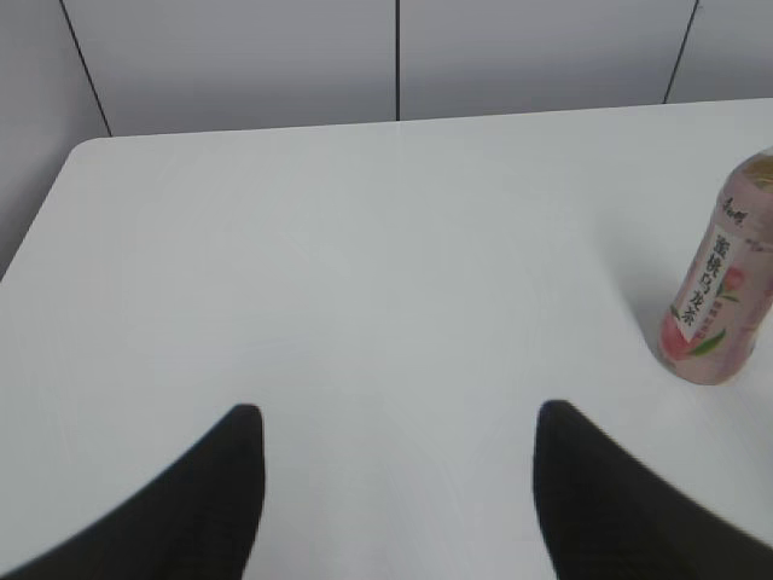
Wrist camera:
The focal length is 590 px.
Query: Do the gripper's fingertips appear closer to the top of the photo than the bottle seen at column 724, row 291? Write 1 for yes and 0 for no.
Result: 0
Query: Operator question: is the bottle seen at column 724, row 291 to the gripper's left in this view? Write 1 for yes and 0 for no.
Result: 0
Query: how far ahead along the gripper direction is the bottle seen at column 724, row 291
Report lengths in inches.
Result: 9.2
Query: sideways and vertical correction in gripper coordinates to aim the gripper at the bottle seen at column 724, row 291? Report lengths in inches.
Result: right by 7.8, down by 2.5
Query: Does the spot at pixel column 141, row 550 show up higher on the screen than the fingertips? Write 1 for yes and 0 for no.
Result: 0
